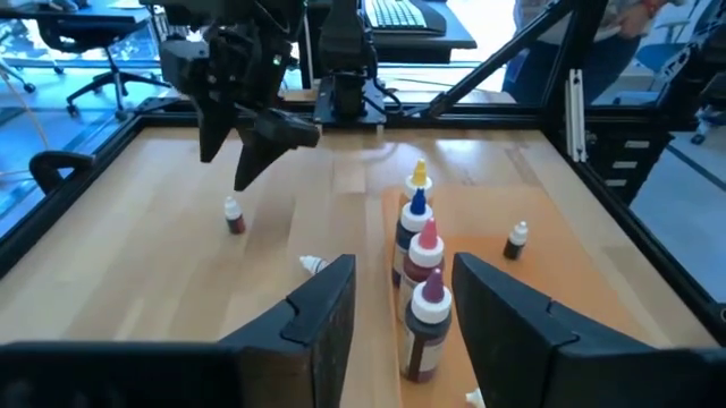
The z-distance from the camera to the spot at (687,286) is 39 cm.
The z-distance from the camera to the spot at (302,42) is 83 cm.
The z-distance from the camera to the spot at (448,83) is 75 cm.
The z-distance from the camera to the spot at (74,102) is 270 cm.
The z-distance from the camera to the spot at (359,391) is 30 cm.
The z-distance from the camera to the spot at (134,238) is 43 cm.
The camera is separated from the spot at (184,47) by 32 cm.
The distance separating the spot at (302,42) and the spot at (687,286) is roughly 81 cm.
